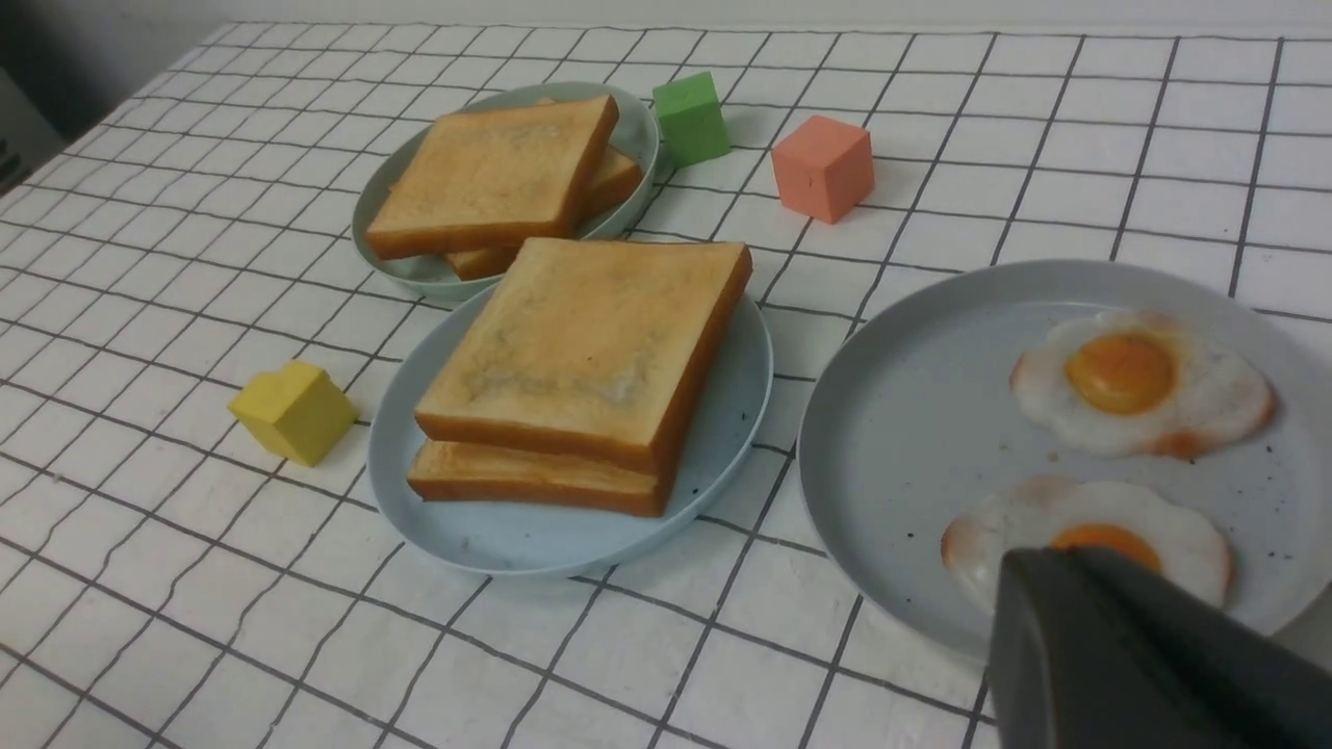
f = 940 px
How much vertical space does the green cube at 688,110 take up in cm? 3.6 centimetres
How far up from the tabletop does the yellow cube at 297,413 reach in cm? 3.4 centimetres
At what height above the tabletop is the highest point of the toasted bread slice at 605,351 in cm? 4.6 centimetres
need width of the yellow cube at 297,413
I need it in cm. 4.9 centimetres
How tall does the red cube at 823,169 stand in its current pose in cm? 3.4 centimetres
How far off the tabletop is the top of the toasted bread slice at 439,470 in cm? 1.8 centimetres
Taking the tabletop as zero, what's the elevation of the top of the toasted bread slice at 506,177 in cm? 3.6 centimetres
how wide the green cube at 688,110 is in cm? 3.4 centimetres
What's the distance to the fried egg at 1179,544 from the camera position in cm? 31.3 centimetres
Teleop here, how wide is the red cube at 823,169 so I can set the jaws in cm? 5.5 centimetres
